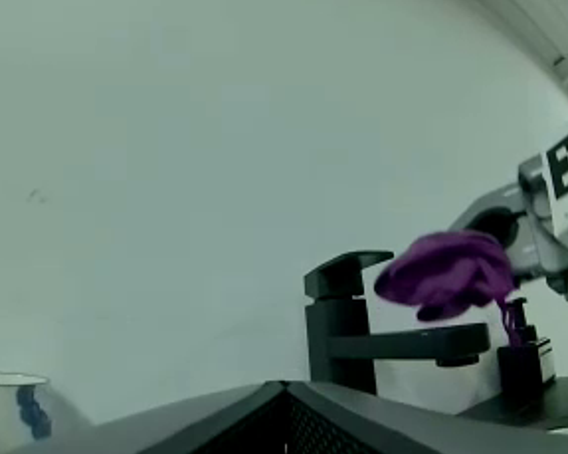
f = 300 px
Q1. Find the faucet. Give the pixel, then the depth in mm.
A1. (341, 343), 211 mm

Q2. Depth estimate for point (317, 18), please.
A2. Around 511 mm.

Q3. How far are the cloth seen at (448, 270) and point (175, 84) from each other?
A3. Around 358 mm.

